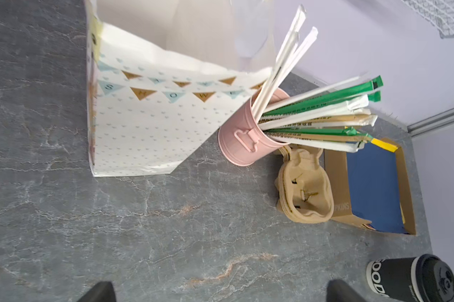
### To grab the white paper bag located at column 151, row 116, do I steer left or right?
That's left.

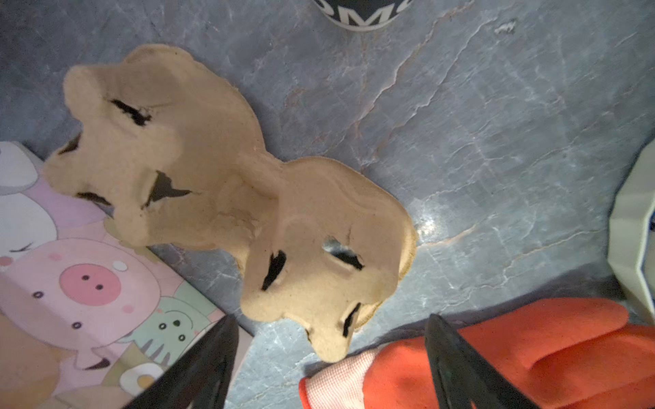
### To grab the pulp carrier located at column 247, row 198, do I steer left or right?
That's left.

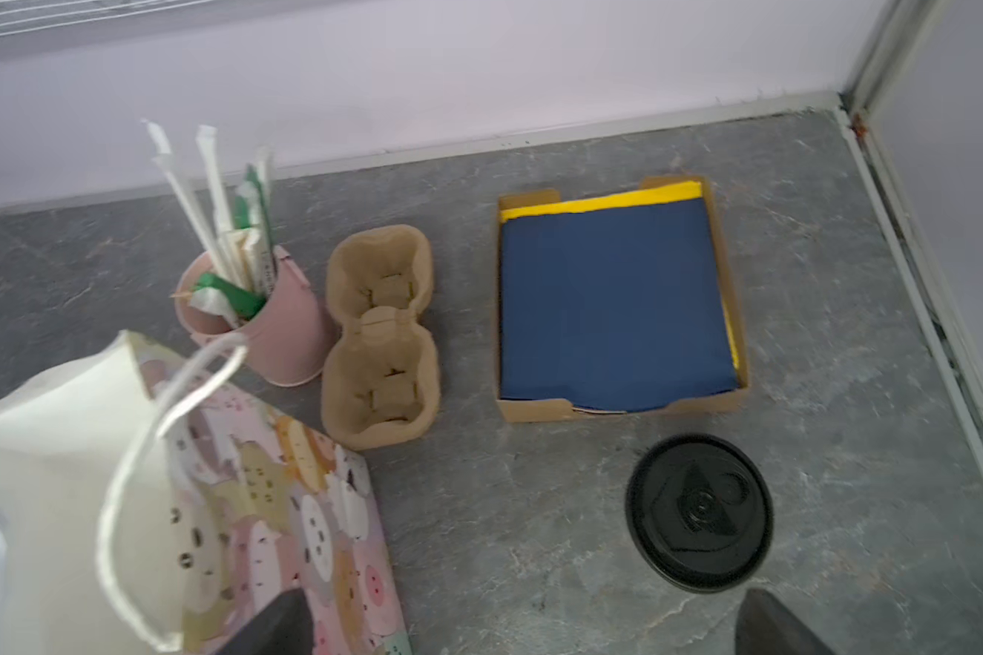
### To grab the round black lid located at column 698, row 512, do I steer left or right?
That's right.

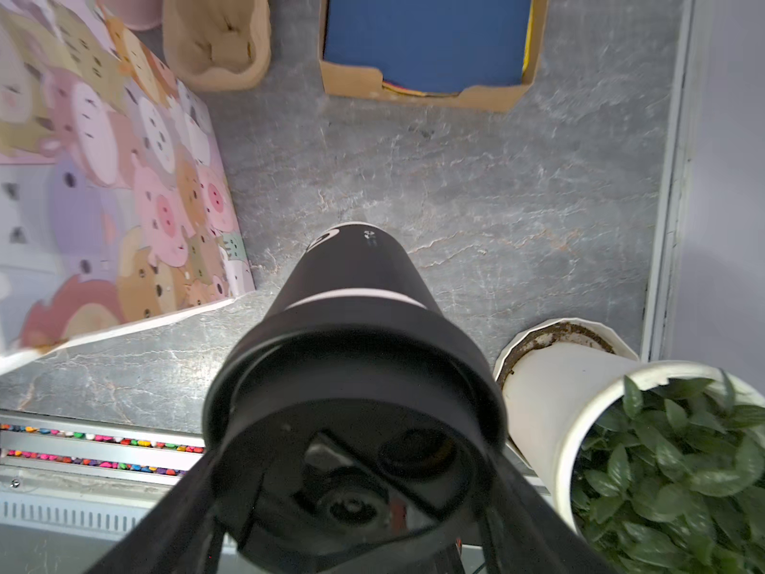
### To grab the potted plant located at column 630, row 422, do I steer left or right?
That's right.

